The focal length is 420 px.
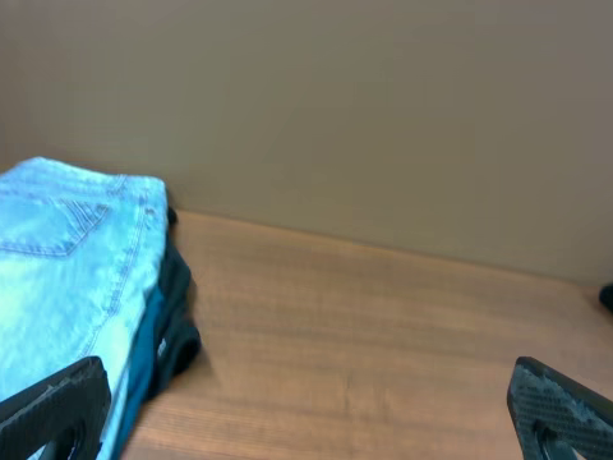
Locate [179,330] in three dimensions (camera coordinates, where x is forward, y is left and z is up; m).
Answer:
(0.381, 0.116, -0.092)

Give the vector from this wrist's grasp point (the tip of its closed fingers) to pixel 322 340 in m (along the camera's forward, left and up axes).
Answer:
(0.351, -0.017, -0.085)

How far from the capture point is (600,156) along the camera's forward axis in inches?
22.85

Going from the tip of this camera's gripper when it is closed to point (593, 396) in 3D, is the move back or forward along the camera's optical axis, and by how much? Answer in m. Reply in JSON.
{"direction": "back", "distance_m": 0.024}

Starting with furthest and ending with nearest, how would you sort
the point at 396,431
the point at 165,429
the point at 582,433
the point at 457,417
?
the point at 457,417, the point at 396,431, the point at 165,429, the point at 582,433

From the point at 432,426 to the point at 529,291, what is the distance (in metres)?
0.358

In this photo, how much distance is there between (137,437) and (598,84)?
0.651 metres

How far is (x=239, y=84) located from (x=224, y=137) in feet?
0.247

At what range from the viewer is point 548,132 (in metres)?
0.563

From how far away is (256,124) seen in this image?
0.566m

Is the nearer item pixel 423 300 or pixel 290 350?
pixel 290 350

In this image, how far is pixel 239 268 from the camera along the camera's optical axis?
1.742 feet

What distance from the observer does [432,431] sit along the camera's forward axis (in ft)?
1.216

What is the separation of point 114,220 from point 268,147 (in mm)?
223

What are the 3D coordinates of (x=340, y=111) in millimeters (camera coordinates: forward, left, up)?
(555, -45, 158)

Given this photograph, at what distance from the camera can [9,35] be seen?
513 mm

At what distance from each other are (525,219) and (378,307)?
0.976ft

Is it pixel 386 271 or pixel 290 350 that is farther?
pixel 386 271

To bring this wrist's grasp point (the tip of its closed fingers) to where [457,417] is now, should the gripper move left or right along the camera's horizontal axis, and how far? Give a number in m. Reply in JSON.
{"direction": "right", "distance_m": 0.144}

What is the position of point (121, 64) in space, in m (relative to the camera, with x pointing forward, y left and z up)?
(0.529, 0.235, 0.211)

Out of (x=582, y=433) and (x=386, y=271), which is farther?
(x=386, y=271)

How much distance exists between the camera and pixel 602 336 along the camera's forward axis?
565mm

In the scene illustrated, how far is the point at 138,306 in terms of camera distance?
38.8cm

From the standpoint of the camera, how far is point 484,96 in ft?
1.773

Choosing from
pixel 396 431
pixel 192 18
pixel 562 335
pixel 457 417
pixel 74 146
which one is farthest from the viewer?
pixel 74 146

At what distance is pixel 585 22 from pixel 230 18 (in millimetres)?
429

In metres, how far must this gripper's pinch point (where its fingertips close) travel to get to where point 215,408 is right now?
0.286
